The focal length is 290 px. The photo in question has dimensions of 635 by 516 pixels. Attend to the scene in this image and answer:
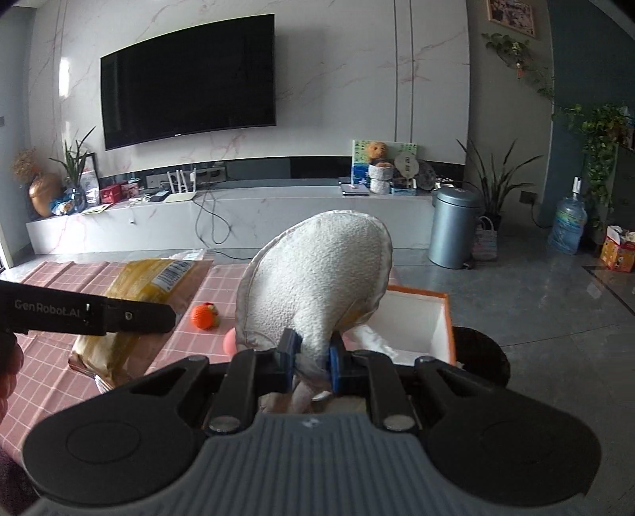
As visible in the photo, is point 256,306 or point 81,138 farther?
point 81,138

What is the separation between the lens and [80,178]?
5.420ft

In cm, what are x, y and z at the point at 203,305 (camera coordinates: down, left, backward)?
(6.1, 18.6, -47.3)

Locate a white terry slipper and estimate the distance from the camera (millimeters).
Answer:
[314,278], 136 millimeters

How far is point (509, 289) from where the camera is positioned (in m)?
1.240

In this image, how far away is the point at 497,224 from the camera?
4.956 ft

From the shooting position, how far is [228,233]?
1640 mm

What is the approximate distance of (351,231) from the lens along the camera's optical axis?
0.502ft

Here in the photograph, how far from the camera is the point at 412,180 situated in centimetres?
158.0

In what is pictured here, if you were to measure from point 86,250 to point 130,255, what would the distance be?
0.488 m

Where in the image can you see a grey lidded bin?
[453, 226]

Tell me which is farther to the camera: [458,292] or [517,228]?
[517,228]

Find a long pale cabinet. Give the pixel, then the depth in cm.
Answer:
(238, 218), 159.8 cm

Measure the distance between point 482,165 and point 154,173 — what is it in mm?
2123

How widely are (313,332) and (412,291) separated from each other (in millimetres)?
289

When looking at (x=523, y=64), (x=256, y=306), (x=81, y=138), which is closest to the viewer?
(x=256, y=306)

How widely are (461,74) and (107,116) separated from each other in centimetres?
226.0

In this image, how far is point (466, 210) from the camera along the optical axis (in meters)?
1.283

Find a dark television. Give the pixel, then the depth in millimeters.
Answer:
(187,79), 1344 millimeters

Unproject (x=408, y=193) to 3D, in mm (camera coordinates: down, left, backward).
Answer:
(-415, -519, -1555)

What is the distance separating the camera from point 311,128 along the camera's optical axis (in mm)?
1577
